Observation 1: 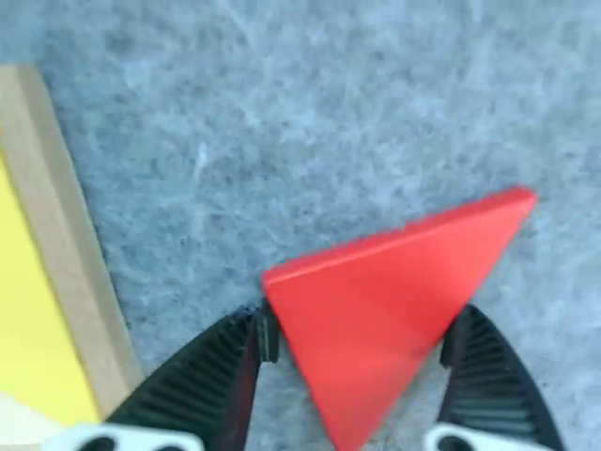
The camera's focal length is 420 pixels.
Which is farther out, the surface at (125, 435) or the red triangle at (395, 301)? red triangle at (395, 301)
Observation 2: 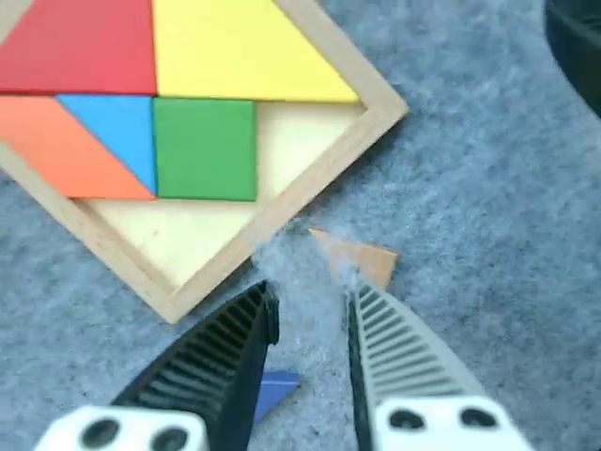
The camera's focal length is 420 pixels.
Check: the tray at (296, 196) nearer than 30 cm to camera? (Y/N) Y
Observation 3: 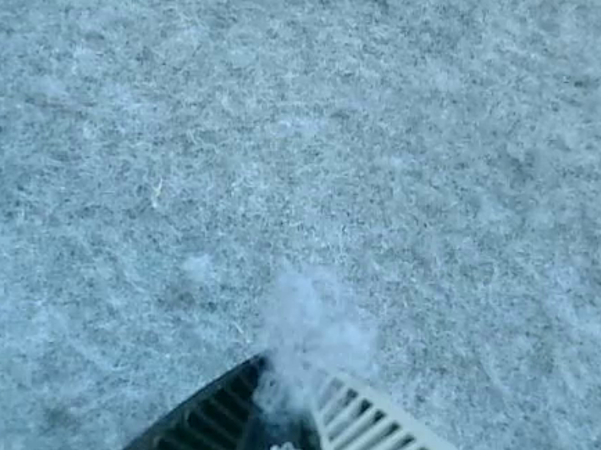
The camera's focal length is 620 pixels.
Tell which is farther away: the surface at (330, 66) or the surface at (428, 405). surface at (330, 66)
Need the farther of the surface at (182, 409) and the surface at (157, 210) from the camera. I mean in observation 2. surface at (157, 210)
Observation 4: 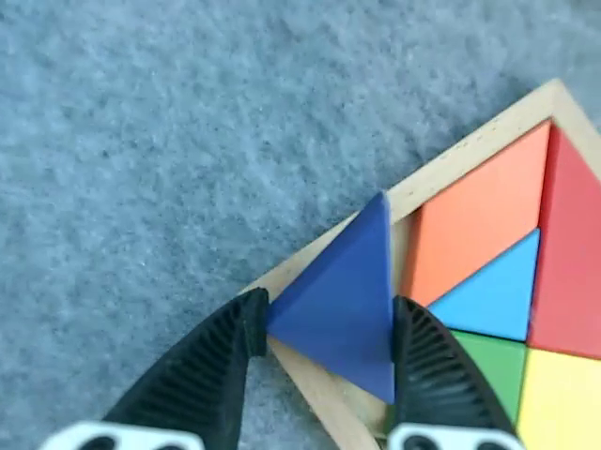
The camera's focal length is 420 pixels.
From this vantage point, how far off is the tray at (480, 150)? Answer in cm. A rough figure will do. 13
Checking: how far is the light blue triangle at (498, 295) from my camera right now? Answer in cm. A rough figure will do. 12
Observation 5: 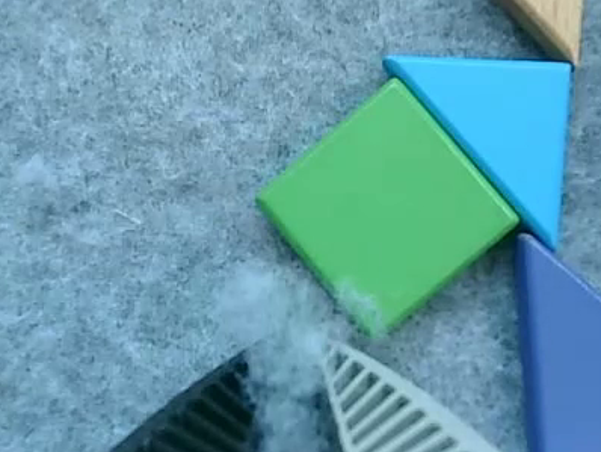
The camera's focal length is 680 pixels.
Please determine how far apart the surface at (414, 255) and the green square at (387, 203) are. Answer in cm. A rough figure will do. 1
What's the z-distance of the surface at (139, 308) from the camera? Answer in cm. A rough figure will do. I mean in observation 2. 17
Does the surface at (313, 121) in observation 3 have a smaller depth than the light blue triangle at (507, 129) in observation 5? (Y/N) N
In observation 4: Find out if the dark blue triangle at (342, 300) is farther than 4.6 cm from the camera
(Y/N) Y
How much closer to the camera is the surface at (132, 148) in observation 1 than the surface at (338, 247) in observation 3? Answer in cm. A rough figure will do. 5
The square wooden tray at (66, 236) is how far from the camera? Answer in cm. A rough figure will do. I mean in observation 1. 10
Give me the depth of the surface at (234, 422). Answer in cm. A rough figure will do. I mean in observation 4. 9
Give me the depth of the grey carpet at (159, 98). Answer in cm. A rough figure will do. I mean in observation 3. 16
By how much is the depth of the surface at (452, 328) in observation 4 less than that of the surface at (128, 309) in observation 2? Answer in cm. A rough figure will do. 5
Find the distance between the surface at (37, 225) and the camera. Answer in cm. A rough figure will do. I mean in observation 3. 15
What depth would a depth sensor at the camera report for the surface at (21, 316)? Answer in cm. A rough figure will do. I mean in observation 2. 18
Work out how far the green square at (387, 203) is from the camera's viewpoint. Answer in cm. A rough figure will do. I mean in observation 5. 12
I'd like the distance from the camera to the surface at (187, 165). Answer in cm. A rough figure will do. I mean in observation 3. 16
